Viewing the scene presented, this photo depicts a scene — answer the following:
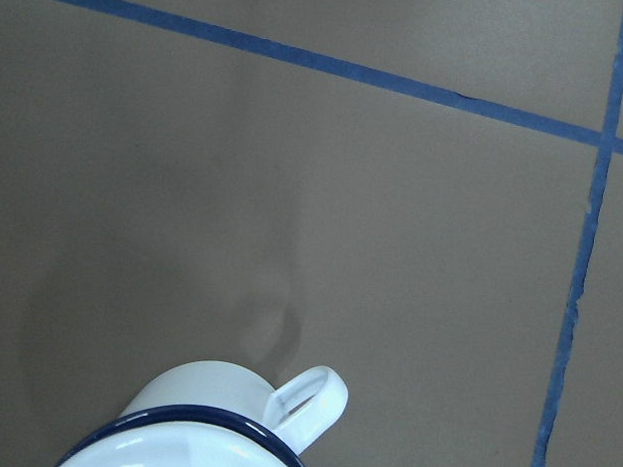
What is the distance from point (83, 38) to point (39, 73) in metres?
0.031

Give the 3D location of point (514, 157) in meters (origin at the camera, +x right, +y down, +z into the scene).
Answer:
(0.124, -0.046, 0.286)

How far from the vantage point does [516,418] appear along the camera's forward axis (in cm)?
28.3

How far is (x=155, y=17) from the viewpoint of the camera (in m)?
0.267

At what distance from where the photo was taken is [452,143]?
28.2 centimetres

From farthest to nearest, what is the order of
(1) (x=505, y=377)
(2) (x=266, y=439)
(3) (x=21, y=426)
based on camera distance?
(1) (x=505, y=377), (3) (x=21, y=426), (2) (x=266, y=439)

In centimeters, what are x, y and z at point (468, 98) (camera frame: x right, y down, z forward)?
(9.5, -8.2, 28.4)

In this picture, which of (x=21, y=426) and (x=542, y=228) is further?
(x=542, y=228)

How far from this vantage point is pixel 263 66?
27.2cm

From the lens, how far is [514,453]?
28.3 centimetres

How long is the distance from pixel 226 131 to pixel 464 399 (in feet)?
0.694

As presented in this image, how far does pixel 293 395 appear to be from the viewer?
9.35 inches

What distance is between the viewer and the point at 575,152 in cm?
29.0

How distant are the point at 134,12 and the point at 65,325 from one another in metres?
0.180

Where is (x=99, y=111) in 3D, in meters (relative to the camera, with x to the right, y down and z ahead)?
(-0.119, -0.068, 0.262)

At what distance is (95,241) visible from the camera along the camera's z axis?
0.853 ft

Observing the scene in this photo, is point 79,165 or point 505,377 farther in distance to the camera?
point 505,377

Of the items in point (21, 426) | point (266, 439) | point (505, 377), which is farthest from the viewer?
point (505, 377)

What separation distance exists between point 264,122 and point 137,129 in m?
0.071

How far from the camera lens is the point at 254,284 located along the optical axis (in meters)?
0.268

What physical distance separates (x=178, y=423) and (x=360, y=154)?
0.177 m

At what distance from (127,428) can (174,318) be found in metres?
0.102

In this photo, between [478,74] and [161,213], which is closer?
[161,213]
